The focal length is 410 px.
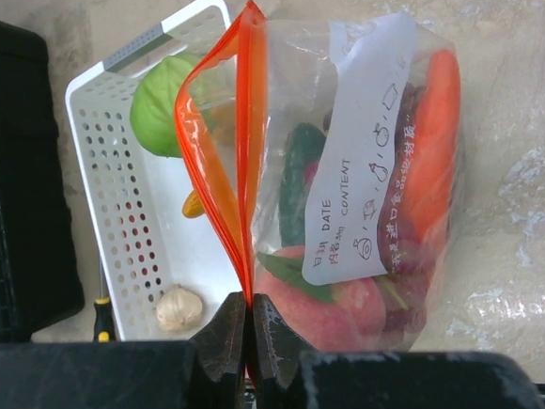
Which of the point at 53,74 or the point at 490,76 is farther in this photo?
the point at 53,74

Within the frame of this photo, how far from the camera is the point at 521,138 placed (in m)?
0.304

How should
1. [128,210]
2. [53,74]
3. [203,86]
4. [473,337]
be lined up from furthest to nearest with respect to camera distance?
[53,74] → [128,210] → [473,337] → [203,86]

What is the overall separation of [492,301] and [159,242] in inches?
13.43

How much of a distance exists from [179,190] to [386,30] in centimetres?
31.8

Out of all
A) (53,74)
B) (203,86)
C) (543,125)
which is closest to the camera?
(203,86)

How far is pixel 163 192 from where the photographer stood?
0.471 meters

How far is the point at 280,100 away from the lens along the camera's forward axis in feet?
0.504

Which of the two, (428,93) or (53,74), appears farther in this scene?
(53,74)

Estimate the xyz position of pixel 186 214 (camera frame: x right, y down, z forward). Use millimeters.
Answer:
(-82, 10, 386)

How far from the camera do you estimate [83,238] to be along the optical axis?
0.547 m

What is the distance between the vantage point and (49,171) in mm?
532

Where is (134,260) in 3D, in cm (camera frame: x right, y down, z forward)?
(-15.1, 6.1, 43.9)

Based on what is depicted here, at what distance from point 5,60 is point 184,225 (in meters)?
0.306

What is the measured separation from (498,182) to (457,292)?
0.093 m

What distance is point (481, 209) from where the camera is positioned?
0.321 metres

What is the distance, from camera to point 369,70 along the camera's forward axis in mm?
183

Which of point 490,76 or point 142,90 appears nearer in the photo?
point 490,76

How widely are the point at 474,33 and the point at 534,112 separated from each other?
0.242ft

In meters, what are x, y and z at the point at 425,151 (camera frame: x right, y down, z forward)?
(0.075, -0.026, 0.204)

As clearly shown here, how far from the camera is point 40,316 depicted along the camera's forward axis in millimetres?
483

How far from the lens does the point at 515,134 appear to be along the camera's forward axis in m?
0.306

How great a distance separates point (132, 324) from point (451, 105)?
35.4 centimetres
